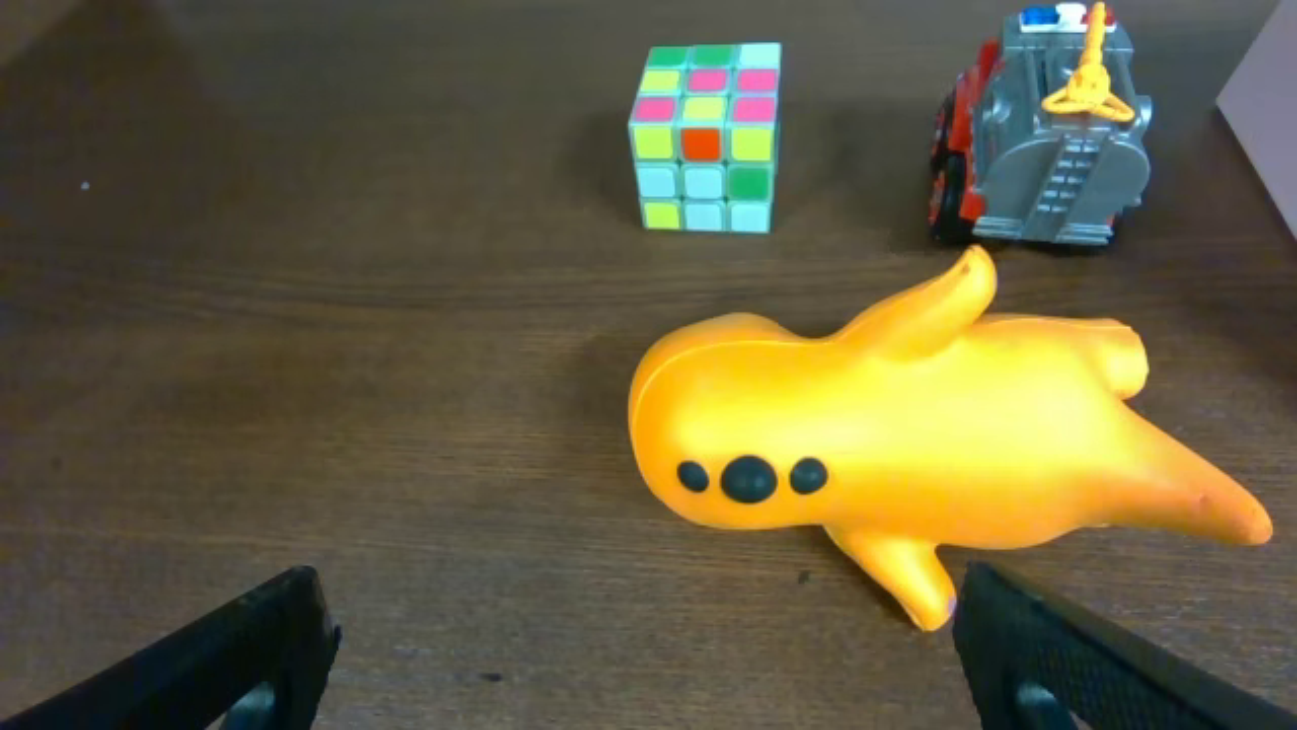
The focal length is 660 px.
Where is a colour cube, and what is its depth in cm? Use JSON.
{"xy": [704, 114], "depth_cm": 25.2}
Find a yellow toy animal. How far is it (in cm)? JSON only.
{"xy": [921, 432], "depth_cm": 16.3}
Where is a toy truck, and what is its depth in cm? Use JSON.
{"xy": [1042, 171], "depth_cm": 21.7}
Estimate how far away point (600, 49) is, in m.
0.398
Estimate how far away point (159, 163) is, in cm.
38.6
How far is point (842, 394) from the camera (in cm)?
16.6
